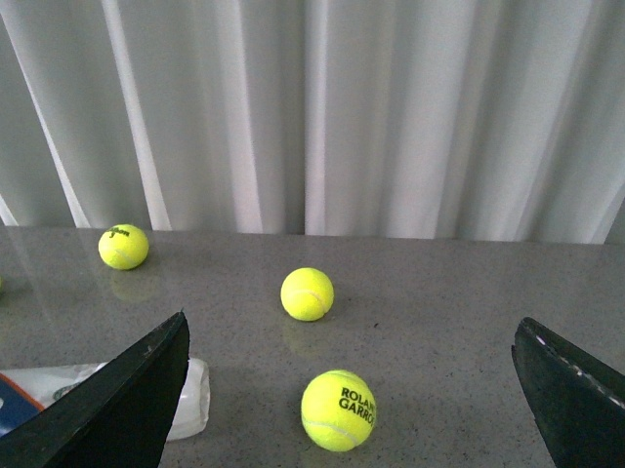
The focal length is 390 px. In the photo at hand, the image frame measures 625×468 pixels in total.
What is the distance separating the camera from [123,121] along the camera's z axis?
63.3cm

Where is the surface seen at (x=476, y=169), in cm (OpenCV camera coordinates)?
(28.5, -12.2, 67.7)

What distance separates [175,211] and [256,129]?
0.745ft

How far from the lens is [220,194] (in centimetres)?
72.1

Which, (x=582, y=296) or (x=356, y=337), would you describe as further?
(x=582, y=296)

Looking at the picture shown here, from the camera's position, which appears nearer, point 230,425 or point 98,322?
point 230,425

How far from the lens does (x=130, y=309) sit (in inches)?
20.81

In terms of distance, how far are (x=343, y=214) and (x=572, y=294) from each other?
37.9 cm

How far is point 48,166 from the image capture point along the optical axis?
26.96 inches

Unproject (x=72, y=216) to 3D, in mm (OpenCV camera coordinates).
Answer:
(-451, -41, 725)

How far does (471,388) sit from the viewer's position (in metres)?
0.420

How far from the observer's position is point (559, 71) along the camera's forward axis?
1.798ft

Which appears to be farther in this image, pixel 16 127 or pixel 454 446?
pixel 16 127

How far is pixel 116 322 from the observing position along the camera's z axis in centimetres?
50.6

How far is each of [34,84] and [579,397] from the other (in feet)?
2.386

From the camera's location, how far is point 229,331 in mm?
493

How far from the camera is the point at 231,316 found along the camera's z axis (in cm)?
51.7

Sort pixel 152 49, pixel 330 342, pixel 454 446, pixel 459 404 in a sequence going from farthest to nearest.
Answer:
pixel 152 49 > pixel 330 342 > pixel 459 404 > pixel 454 446

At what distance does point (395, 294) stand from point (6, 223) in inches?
28.96

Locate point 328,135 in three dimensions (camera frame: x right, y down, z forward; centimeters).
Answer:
(2.5, -16.2, 60.5)

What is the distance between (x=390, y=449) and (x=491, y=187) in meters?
0.498

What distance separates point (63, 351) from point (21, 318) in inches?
4.25

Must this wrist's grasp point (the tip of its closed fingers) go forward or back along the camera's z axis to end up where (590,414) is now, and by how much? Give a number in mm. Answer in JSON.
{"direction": "back", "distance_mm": 25}

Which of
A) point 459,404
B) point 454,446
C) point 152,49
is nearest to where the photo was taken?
point 454,446

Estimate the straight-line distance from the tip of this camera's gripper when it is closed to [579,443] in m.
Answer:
0.055

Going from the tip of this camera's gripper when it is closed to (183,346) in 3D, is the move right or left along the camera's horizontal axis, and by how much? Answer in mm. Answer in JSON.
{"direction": "left", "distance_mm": 40}

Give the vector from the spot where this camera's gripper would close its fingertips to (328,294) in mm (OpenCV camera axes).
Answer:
(12, 49, 393)
